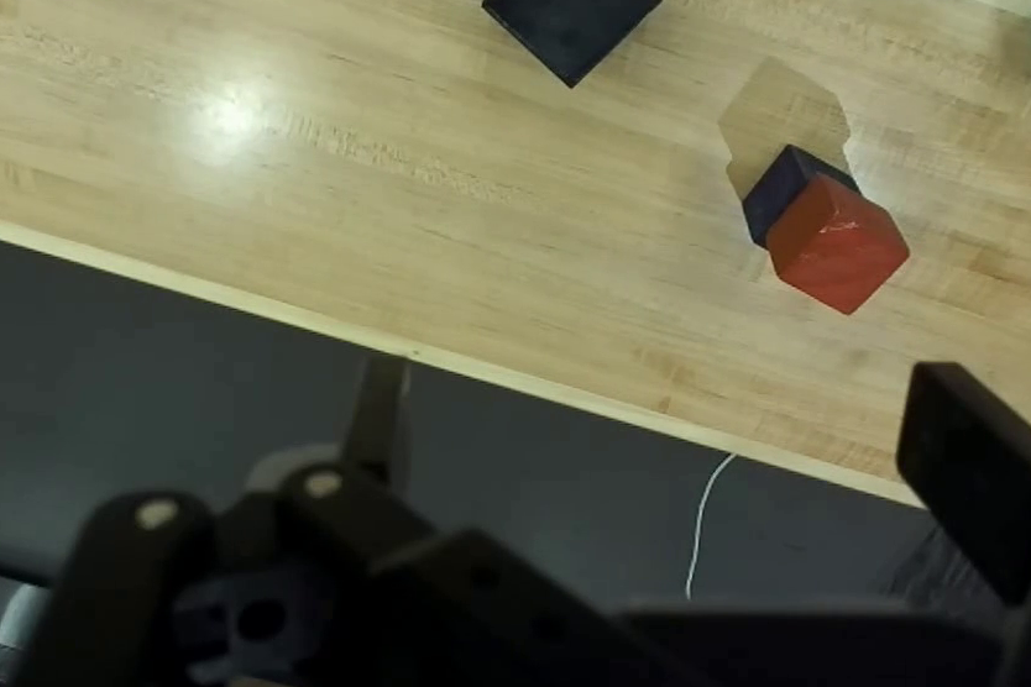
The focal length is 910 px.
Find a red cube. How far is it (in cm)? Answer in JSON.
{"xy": [833, 241], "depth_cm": 48.3}
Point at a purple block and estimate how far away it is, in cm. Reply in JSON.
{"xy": [795, 167], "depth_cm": 54.2}
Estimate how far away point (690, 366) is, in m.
0.66
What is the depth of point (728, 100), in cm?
55.1
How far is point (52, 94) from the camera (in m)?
0.60
